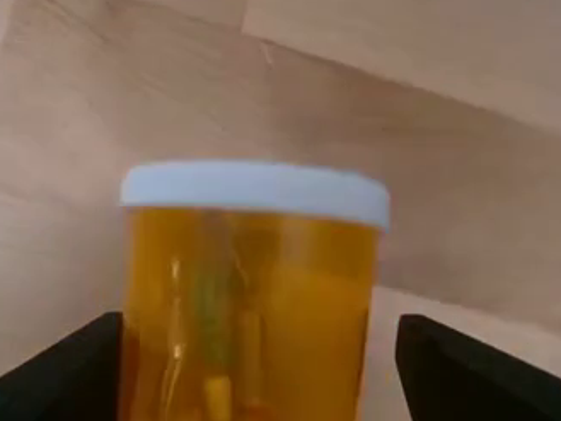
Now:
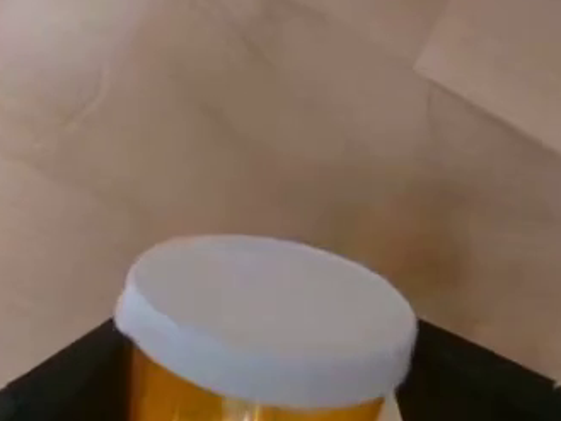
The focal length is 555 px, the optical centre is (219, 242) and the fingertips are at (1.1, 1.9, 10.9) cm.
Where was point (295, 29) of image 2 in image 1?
[135, 18]
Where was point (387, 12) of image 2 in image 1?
out of view
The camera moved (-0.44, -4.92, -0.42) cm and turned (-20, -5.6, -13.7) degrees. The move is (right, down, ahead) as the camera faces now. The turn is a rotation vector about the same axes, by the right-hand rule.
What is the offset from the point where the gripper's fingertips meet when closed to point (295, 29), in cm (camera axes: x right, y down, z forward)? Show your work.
In image 1: (135, 18)
Lens distortion: small
Without the rotation = (135, 18) rotated by (20, 5.6, 13.7) degrees = (272, -265)
Disparity in y = -265 - 29 = -294 px
Pixels from centre = -265 - 242 = -507 px
Depth = (focal length * move down - pixels from centre * move ahead) / disparity = (555 * (-4.92) - (-507) * (-0.42)) / (-294) = (-2730.6 - 212.94) / (-294) = -2943.54 / (-294) = 10.0 cm
Right of the camera = (x - centre x) * depth / focal length = (295 - 219) * 10.0 / 555 = 1.4 cm
Down from the camera = (y - centre y) * depth / focal length = (29 - 242) * 10.0 / 555 = -3.8 cm
Offset = (right, down, depth) - fingertips = (1.4, -3.8, 10.0) - (1.1, 1.9, 10.9) = (0.3, -5.7, -0.9) cm
Between the fingers? no
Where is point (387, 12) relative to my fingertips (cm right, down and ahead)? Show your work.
In image 1: out of view, so can't triangulate
Depth by eye ~ 9.9 cm
Right of the camera = (x - centre x) * depth / focal length = (387 - 219) * 9.9 / 555 = 3.0 cm
Down from the camera = (y - centre y) * depth / focal length = (12 - 242) * 9.9 / 555 = -4.1 cm
Offset = (right, down, depth) - fingertips = (3.0, -4.1, 9.9) - (1.1, 1.9, 10.9) = (1.9, -6.0, -1.0) cm
Between the fingers? no
